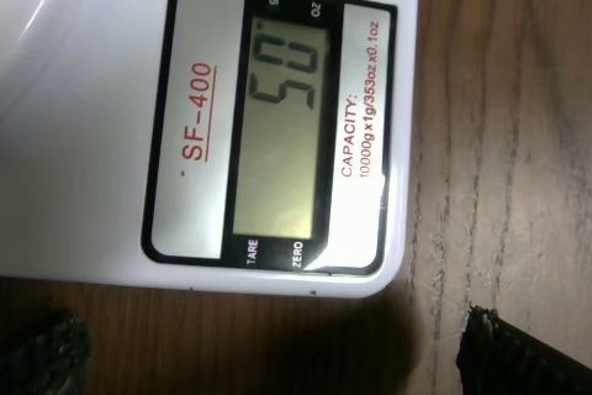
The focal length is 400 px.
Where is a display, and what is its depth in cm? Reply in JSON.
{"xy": [290, 46], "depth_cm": 9.8}
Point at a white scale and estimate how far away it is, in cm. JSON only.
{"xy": [144, 122], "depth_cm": 9.0}
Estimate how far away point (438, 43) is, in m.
0.12
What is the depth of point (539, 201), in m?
0.12
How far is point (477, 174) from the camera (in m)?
0.12
